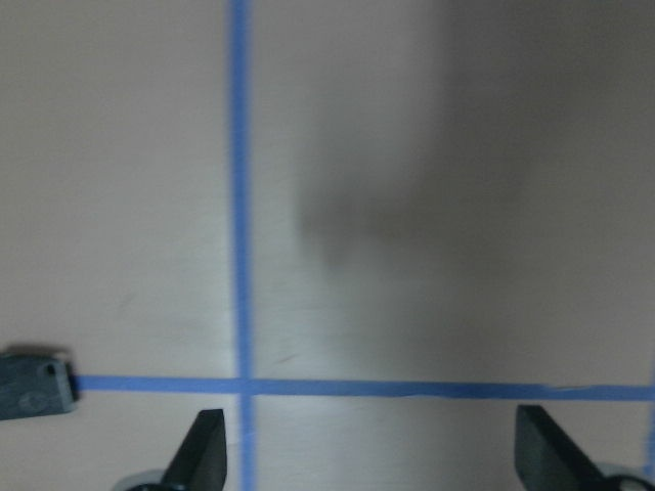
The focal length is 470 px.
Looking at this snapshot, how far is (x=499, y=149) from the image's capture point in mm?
247

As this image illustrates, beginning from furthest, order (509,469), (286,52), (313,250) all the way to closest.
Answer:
(509,469), (313,250), (286,52)

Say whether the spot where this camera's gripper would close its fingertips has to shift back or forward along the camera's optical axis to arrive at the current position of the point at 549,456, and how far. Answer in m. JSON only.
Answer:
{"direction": "back", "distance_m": 0.038}

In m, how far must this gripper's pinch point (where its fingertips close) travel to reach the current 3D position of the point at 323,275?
0.116

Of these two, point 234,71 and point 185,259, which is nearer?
point 234,71

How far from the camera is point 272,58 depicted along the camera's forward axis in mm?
244

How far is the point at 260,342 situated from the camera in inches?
11.00

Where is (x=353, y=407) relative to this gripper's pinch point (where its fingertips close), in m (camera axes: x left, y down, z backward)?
(-0.002, 0.039, -0.125)

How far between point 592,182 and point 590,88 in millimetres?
47

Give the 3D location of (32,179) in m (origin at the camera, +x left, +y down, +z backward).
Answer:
(0.167, -0.038, -0.266)

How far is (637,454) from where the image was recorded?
0.280 m

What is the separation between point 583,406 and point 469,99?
0.188 metres

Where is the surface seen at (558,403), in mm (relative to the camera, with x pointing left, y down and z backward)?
(-133, 91, -276)

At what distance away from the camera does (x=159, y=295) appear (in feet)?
0.908

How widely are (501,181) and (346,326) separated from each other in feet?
0.383

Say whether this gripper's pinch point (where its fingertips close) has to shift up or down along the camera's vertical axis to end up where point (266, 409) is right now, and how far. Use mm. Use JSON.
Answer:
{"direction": "down", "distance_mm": 41}

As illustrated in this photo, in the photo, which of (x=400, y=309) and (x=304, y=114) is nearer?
(x=304, y=114)

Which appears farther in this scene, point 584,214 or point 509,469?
point 509,469

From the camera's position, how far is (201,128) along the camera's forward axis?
0.833ft

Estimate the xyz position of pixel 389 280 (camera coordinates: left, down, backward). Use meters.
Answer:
(-0.033, 0.019, -0.266)

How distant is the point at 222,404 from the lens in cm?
29.0

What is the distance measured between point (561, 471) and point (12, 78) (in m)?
0.304

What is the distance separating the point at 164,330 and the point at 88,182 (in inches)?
3.73

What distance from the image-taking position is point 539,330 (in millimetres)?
267

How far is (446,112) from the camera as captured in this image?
24.4 centimetres

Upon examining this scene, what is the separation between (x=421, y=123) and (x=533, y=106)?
5.7 centimetres

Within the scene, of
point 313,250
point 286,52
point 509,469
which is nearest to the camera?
point 286,52
